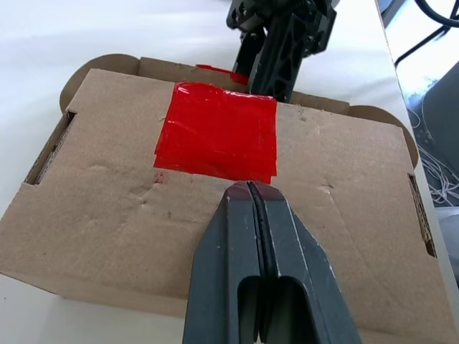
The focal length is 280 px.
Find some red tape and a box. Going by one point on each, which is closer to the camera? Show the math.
Red tape: at (219, 132), depth ≈ 11.7 cm
Box: at (102, 227), depth ≈ 9.2 cm
Depths: 9.2 < 11.7
Closer: box
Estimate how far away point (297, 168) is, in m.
0.115
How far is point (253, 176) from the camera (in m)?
0.109
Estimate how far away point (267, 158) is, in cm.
11.5
